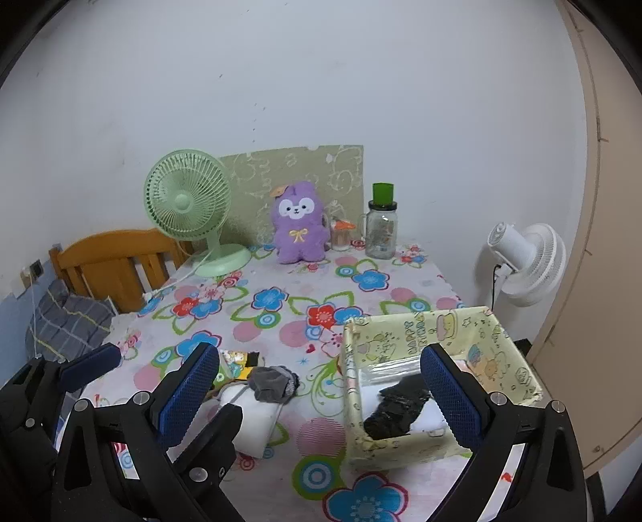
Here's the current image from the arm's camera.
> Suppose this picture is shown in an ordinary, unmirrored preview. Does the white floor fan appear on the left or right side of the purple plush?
right
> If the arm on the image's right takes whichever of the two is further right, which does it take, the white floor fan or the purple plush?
the white floor fan
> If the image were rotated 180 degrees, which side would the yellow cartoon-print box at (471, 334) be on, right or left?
left
